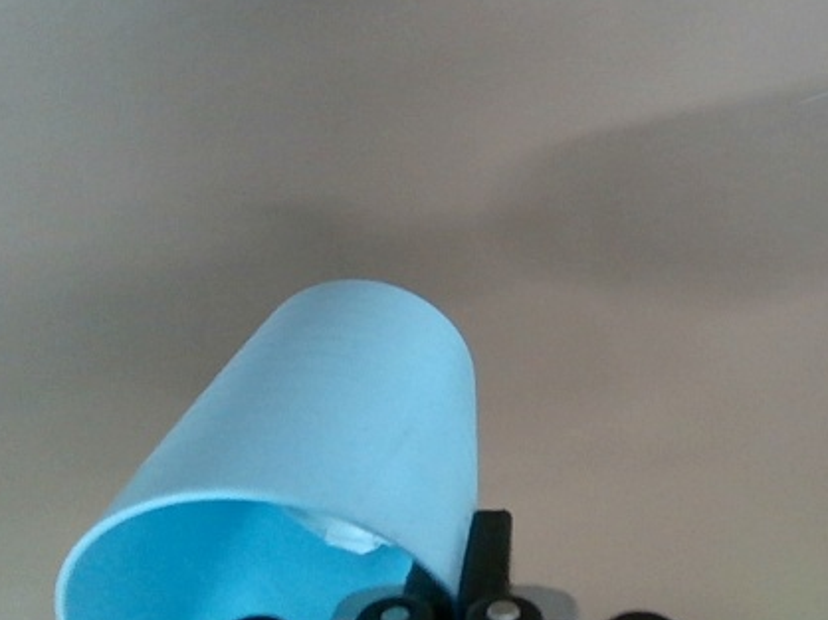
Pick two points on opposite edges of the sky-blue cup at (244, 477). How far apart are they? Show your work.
Actual size ≈ 7.3 cm
Opposite edges: (112, 506), (474, 427)
Size in the image = sqrt((474 - 112)^2 + (506 - 427)^2) = 371 px
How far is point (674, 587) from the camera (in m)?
0.38
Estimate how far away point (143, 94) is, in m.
0.25
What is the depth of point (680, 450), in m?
0.33
